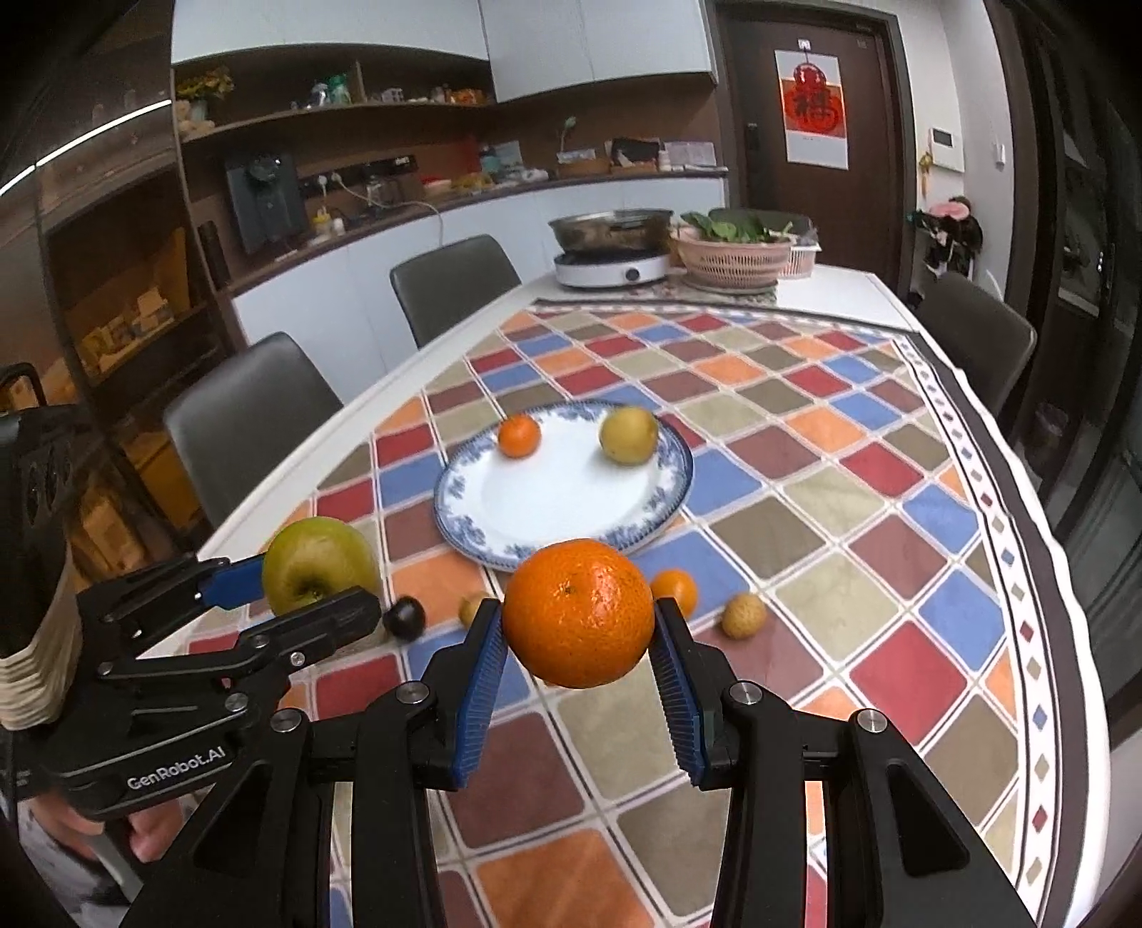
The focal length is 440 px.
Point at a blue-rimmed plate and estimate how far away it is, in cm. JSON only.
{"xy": [497, 507], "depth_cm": 35.5}
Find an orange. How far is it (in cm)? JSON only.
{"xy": [577, 613], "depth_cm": 9.8}
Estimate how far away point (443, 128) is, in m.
1.535
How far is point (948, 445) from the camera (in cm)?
33.4
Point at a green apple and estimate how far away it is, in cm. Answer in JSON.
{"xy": [315, 559], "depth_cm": 13.2}
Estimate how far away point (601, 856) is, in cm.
15.6
